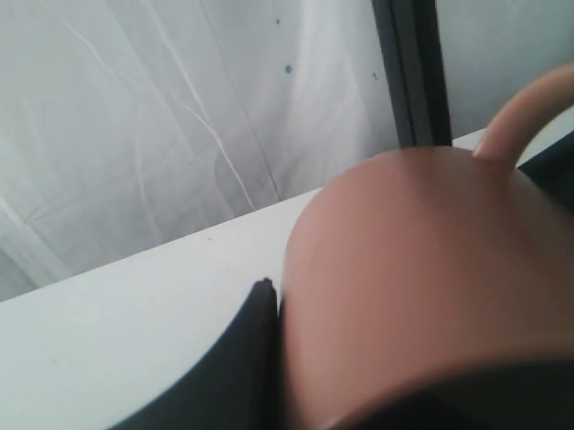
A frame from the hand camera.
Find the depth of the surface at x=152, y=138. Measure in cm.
About 65.4cm
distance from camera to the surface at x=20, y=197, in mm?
About 646mm
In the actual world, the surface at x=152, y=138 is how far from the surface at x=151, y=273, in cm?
About 20.1cm
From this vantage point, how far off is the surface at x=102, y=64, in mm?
About 599mm
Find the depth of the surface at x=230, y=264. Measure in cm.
About 55.5cm
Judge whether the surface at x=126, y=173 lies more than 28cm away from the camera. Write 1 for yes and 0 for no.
1
